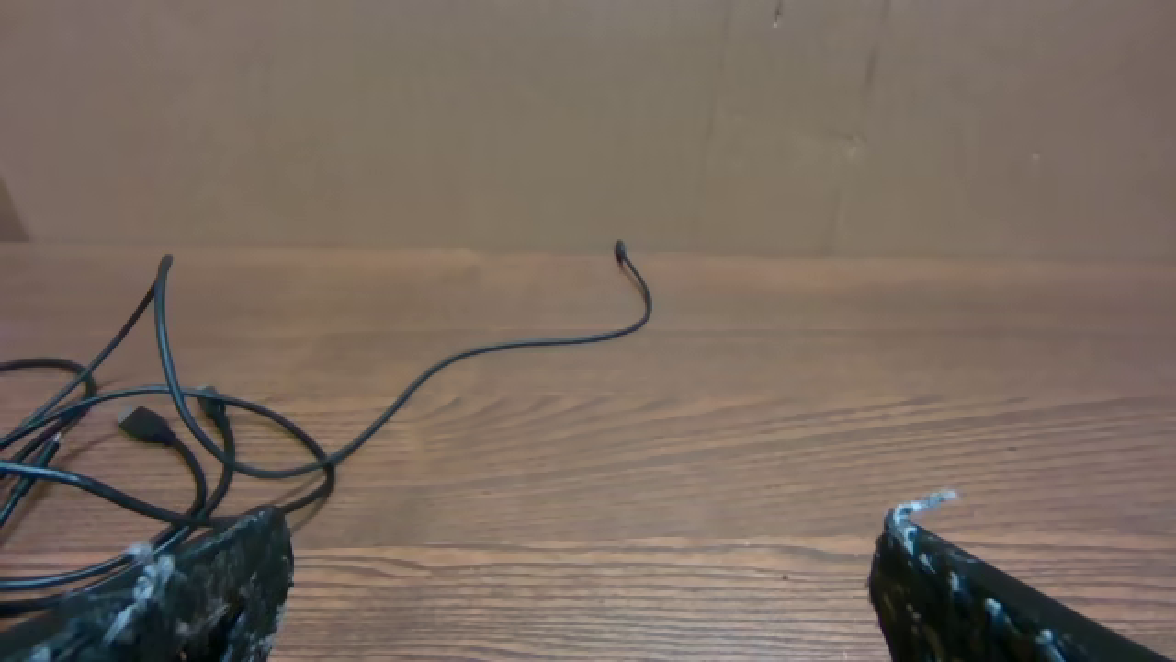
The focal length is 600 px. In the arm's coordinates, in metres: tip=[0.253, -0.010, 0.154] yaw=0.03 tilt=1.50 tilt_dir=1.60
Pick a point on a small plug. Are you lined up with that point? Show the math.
Small plug: at (142, 423)
Spot straight below the gripper: below the image
Error right in the image ≈ -0.262 m
Error up in the image ≈ 0.212 m
Image right, in the arm's axes = (cos(yaw), sin(yaw)) = (cos(0.03), sin(0.03)) = (1.000, 0.030)
Image up, in the arm's axes = (-sin(yaw), cos(yaw)) = (-0.030, 1.000)
Move = error right × image right + error up × image up = -0.262 × (1.000, 0.030) + 0.212 × (-0.030, 1.000) = (-0.268, 0.204) m
Target = tip + move = (0.253, -0.010) + (-0.268, 0.204) = (-0.015, 0.194) m
Distance to move = √((-0.268)² + 0.204²) = 0.337 m
Lined up (within 0.02 m)? 0.337 ≥ 0.02, so no
